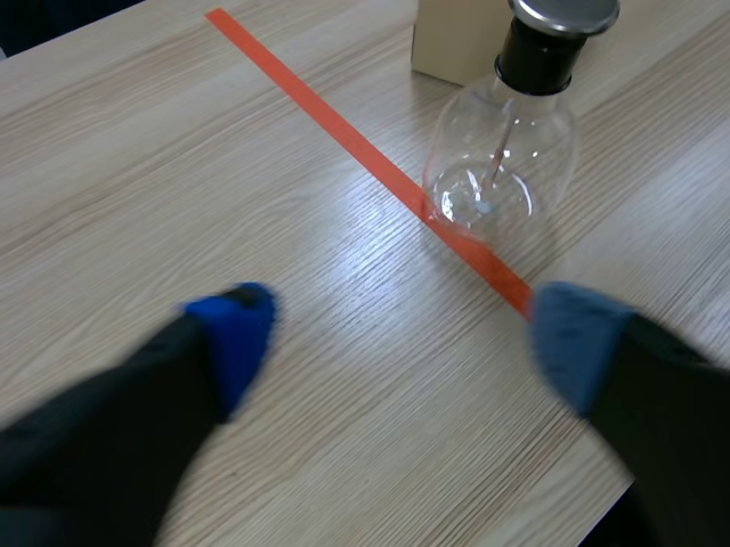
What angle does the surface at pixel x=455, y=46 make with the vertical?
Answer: about 10 degrees
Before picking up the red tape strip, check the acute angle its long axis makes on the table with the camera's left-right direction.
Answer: about 51 degrees
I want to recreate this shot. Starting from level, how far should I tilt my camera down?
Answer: about 63 degrees
